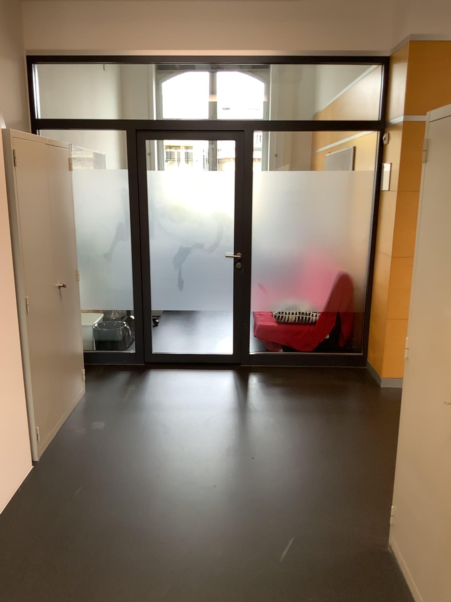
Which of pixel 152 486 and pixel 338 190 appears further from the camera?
pixel 338 190

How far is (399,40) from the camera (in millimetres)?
3914

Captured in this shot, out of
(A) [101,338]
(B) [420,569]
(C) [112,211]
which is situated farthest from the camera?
(A) [101,338]

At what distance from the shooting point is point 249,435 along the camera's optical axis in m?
3.30

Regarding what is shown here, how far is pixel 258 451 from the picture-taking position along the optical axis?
309 cm

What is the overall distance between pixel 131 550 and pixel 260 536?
597mm

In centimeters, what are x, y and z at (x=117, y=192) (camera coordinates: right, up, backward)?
(-93, 88, -432)

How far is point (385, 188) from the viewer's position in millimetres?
4191

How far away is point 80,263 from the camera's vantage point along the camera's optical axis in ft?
14.5

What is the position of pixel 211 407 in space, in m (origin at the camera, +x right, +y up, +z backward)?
(-0.10, -0.84, -3.73)

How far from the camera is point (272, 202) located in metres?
4.29

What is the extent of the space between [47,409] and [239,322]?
1.94 m

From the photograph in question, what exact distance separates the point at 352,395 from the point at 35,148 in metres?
2.87

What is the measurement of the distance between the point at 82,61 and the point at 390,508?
3855mm

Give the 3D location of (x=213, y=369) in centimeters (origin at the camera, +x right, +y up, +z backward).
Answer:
(-10, -67, -443)

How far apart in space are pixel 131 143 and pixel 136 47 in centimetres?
75

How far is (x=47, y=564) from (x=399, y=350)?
2903mm

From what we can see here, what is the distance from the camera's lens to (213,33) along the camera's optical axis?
3973 millimetres

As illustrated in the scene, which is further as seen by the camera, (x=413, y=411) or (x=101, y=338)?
(x=101, y=338)

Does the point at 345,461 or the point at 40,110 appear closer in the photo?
the point at 345,461

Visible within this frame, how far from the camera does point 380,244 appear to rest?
14.0 feet

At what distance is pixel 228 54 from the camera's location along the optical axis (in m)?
4.06

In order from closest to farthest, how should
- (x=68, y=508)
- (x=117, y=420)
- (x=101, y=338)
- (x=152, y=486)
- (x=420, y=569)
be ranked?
(x=420, y=569) → (x=68, y=508) → (x=152, y=486) → (x=117, y=420) → (x=101, y=338)
